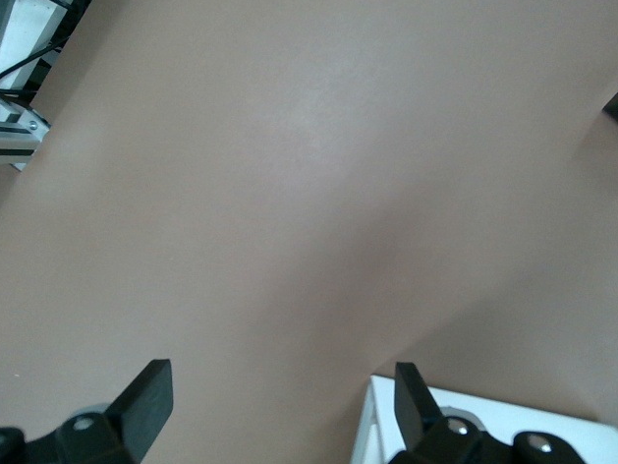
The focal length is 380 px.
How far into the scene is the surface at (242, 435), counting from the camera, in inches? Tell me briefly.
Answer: Estimated at 23.1 in.
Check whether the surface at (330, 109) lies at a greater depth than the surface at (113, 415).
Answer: yep
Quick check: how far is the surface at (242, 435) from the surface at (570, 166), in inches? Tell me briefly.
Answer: Somewhere around 23.7 in.
